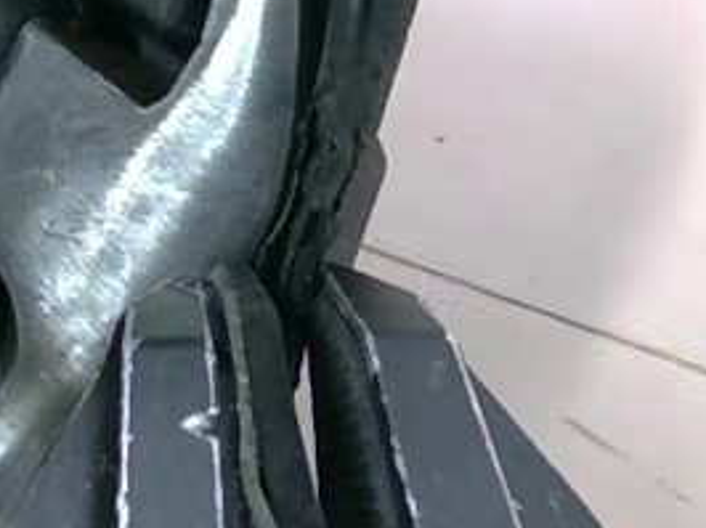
Prompt: distance from camera to pixel (232, 70)? In metres, please.
Response: 0.092 m

Prompt: What's the distance to the hammer at (139, 163) from the camera position? In metres, please.
Response: 0.096 m

Prompt: Is pixel (128, 282) out past 0.23 m from the camera? Answer yes or no.
Response: no

Prompt: Which is at less depth: pixel (699, 274) or pixel (415, 404)?
Response: pixel (415, 404)

